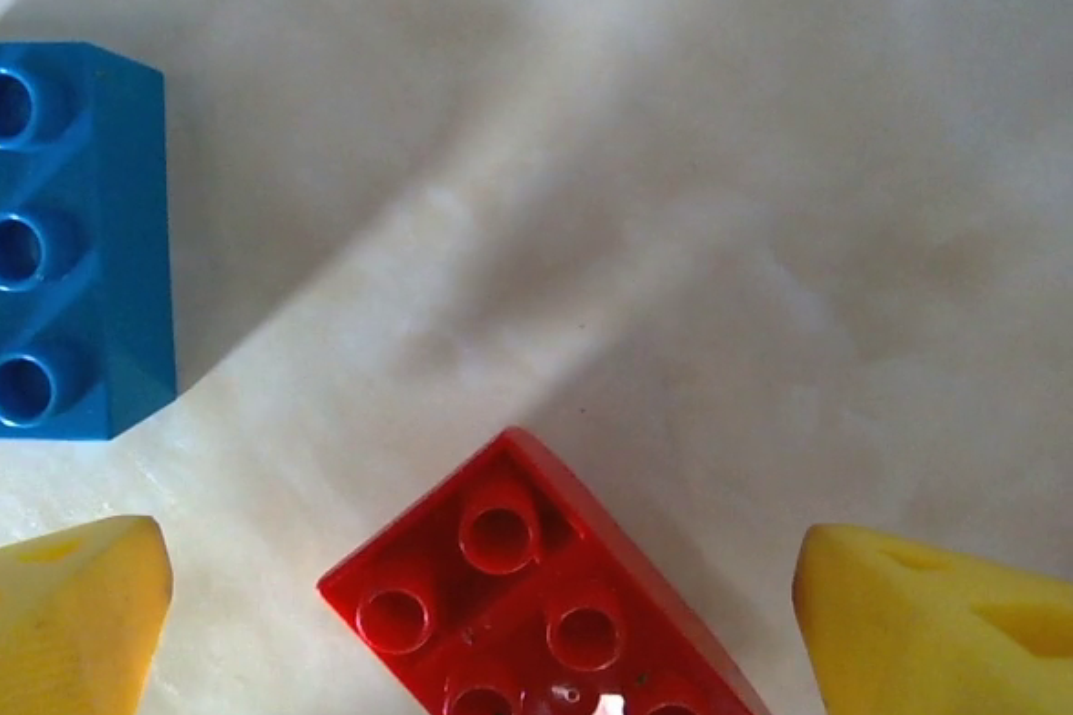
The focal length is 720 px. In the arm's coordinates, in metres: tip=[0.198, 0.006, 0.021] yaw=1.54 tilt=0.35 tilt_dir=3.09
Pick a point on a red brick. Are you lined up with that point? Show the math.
Red brick: at (534, 618)
Where the gripper would land: (482, 557)
Gap right in the picture ≈ 0.006 m
Gap up in the picture ≈ -0.004 m
Picture right, in the arm's axes = (cos(yaw), sin(yaw)) = (cos(1.54), sin(1.54)) = (0.031, 1.000)
Picture up, in the arm's axes = (-sin(yaw), cos(yaw)) = (-1.000, 0.031)
Move = gap right · picture right + gap up · picture up = 0.006 · (0.031, 1.000) + (-0.004) · (-1.000, 0.031) = (0.004, 0.006) m
Goal = tip + move = (0.198, 0.006) + (0.004, 0.006) = (0.202, 0.012) m
Length of the move = √(0.004² + 0.006²) = 0.007 m
Lined up (within 0.02 m)? 0.007 < 0.02, so yes
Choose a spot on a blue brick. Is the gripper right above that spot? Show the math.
Blue brick: at (31, 244)
Where the gripper would land: (482, 557)
Gap right in the picture ≈ -0.054 m
Gap up in the picture ≈ 0.041 m
Picture right, in the arm's axes = (cos(yaw), sin(yaw)) = (cos(1.54), sin(1.54)) = (0.031, 1.000)
Picture up, in the arm's axes = (-sin(yaw), cos(yaw)) = (-1.000, 0.031)
Move = gap right · picture right + gap up · picture up = -0.054 · (0.031, 1.000) + 0.041 · (-1.000, 0.031) = (-0.043, -0.053) m
Goal = tip + move = (0.198, 0.006) + (-0.043, -0.053) = (0.155, -0.047) m
Length of the move = √((-0.043)² + (-0.053)²) = 0.068 m
Lined up (within 0.02 m)? 0.068 ≥ 0.02, so no
